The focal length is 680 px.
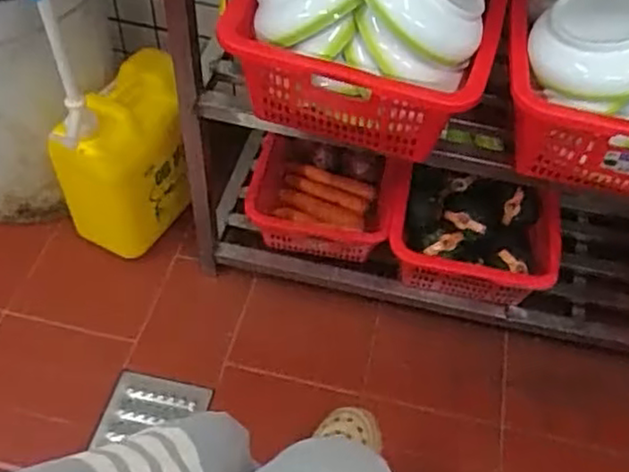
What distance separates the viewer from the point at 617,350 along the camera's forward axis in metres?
1.49

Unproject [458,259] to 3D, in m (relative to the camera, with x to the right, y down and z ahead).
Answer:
(0.308, 0.048, 1.426)

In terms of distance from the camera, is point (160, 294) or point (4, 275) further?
point (4, 275)

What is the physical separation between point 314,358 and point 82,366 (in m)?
0.50

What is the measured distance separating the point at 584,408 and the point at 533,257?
365 millimetres

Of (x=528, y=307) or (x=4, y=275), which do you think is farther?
(x=4, y=275)

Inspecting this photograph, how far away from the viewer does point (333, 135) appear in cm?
112.8

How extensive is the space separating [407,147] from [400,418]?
0.60 meters

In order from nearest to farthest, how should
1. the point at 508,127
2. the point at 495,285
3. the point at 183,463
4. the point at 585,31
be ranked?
the point at 183,463
the point at 585,31
the point at 508,127
the point at 495,285

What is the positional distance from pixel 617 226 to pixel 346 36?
925 mm

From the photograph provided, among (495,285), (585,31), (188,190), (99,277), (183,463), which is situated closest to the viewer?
(183,463)

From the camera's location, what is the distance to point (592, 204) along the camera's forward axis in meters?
1.59

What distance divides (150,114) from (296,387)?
66.3cm

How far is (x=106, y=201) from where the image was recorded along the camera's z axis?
1550 mm

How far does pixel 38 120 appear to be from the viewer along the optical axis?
55.60 inches

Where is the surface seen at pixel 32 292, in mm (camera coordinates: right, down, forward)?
(-727, 142, 1838)

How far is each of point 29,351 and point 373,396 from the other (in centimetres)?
77.2

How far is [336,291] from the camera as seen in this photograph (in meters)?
1.57

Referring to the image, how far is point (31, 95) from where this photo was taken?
1356mm

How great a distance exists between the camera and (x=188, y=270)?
164.7 centimetres

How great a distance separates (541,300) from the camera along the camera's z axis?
5.109ft

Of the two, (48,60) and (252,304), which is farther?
(252,304)

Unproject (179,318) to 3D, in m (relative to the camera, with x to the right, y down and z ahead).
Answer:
(-0.321, 0.195, 1.682)
